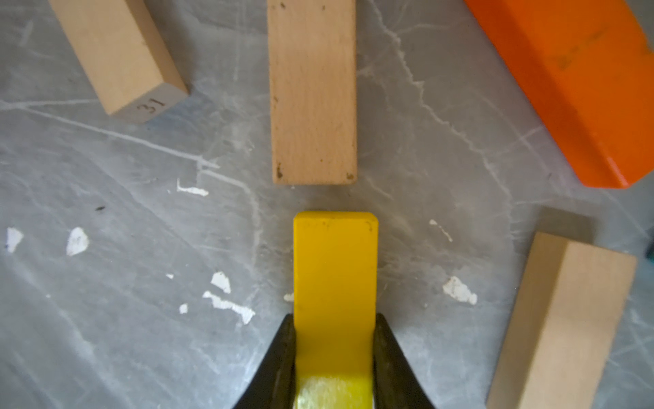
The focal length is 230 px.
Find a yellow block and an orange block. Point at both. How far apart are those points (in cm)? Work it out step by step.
Yellow block: pixel (335, 237), depth ≈ 7.9 cm
Orange block: pixel (573, 48), depth ≈ 7.5 cm
Difference across the image ≈ 9.8 cm
Depth difference = 7.9 - 7.5 = 0.4 cm
Total distance = √(difference across the image² + depth difference²) = √(9.8² + 0.4²) = 9.8 cm
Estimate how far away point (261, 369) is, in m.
0.07
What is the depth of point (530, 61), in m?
0.08
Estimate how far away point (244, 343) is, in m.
0.10
